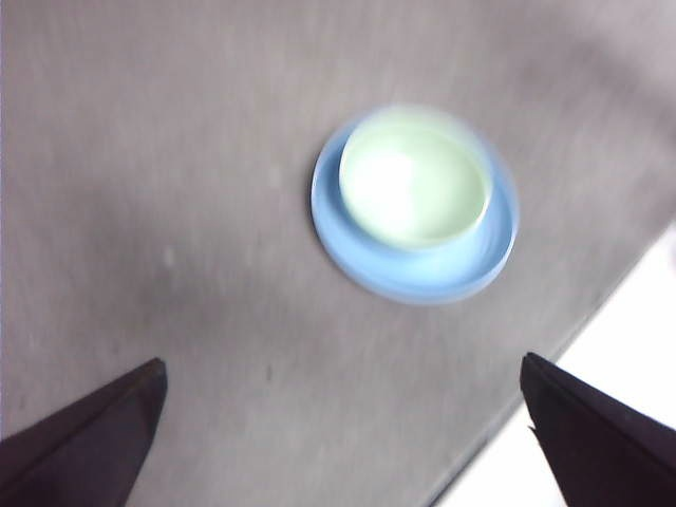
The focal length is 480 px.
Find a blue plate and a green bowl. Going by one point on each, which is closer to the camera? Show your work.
Blue plate: pixel (445, 274), depth ≈ 46.3 cm
Green bowl: pixel (416, 185), depth ≈ 51.0 cm
Depths: 46.3 < 51.0
Closer to the camera: blue plate
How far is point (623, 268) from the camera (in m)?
0.504
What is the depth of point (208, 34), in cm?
57.2
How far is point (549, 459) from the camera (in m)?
0.108
